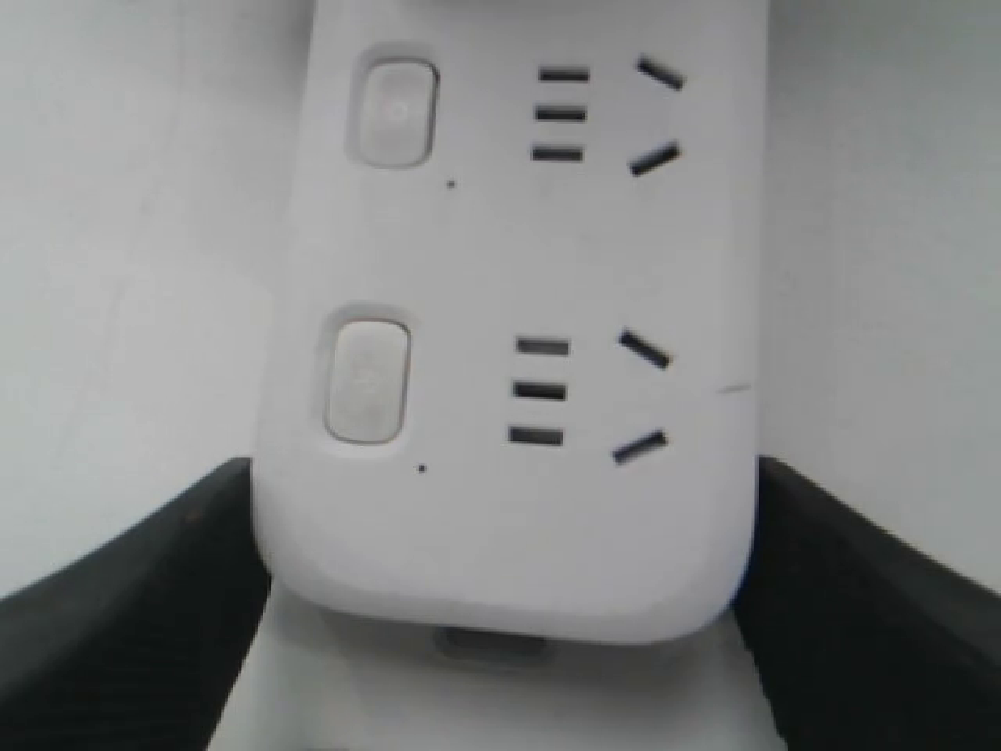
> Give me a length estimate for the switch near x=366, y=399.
Approximately 1.8 centimeters
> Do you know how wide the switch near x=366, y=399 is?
Approximately 1.1 centimeters
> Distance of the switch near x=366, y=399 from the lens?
Approximately 10.8 centimeters
